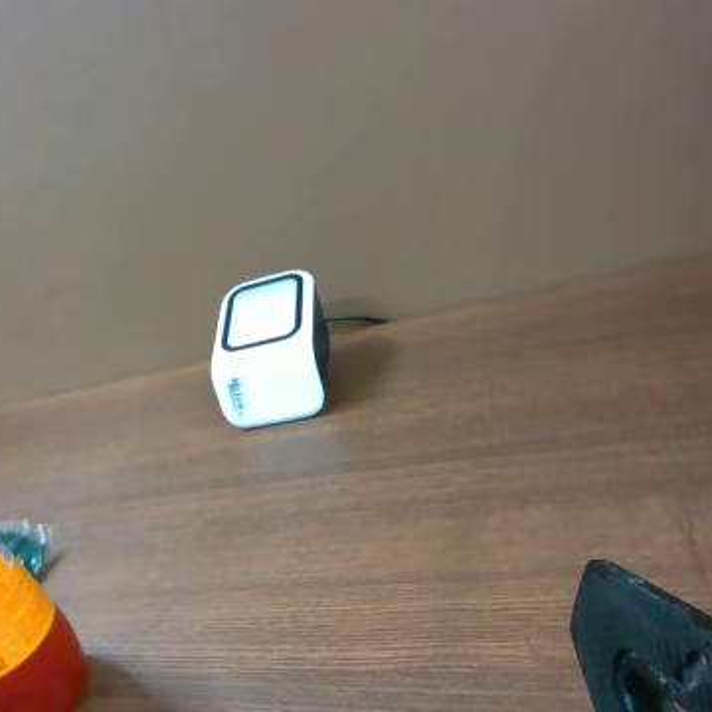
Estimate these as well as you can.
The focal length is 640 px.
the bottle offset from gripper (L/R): Left 12 cm.
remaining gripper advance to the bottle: 15 cm.
